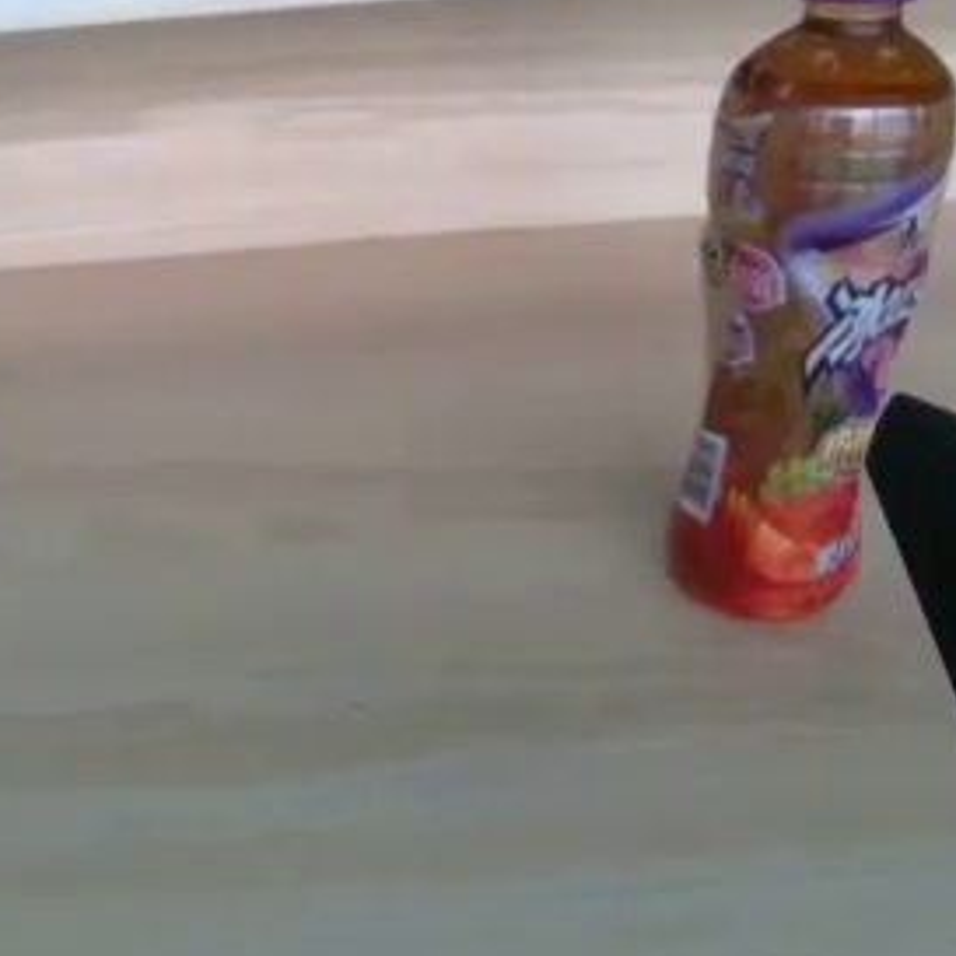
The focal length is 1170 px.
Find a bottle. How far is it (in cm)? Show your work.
Pixel: (835, 113)
Edges: (703, 250), (922, 282)
Size in the image = √((922 - 703)² + (282 - 250)²) = 221 px
Physical size ≈ 5.9 cm
Depth = focal length × physical size / size in the image = 1170 × 5.9 / 221 = 31.2 cm
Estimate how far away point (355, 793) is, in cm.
34.9
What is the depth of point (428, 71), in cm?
59.6
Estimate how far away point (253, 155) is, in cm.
62.1
